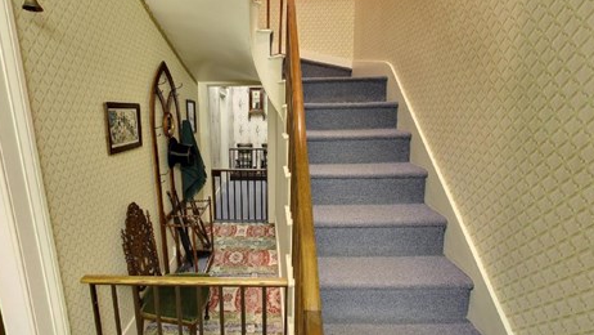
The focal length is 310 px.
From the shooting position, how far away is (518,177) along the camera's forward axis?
4.33 ft

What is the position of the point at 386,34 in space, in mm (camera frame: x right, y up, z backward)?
(702, 1074, -2643)

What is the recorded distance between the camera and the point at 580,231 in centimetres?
107

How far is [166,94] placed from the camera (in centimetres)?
293

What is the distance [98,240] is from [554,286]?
211cm

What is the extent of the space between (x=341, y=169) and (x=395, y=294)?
2.60ft

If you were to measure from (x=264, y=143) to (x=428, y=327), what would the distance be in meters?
6.91

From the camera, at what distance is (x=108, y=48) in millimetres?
1847

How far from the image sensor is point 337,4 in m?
3.62

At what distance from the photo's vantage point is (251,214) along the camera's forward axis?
17.9ft

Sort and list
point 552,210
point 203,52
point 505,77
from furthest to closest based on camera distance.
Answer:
1. point 203,52
2. point 505,77
3. point 552,210

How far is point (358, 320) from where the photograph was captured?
59.1 inches

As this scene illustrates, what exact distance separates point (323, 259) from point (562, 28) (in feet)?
4.32

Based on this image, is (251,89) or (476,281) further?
(251,89)

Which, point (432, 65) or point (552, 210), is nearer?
point (552, 210)

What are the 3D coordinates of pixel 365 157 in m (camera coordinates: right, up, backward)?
(0.45, 0.06, -2.15)

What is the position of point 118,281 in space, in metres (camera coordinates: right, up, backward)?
(-0.90, -0.57, -1.46)

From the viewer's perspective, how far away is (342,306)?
149cm

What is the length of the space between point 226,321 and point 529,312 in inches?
80.1

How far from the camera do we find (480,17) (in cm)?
155

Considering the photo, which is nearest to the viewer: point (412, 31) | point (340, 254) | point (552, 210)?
point (552, 210)

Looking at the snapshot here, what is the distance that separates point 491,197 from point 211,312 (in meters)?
2.25

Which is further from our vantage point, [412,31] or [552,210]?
[412,31]
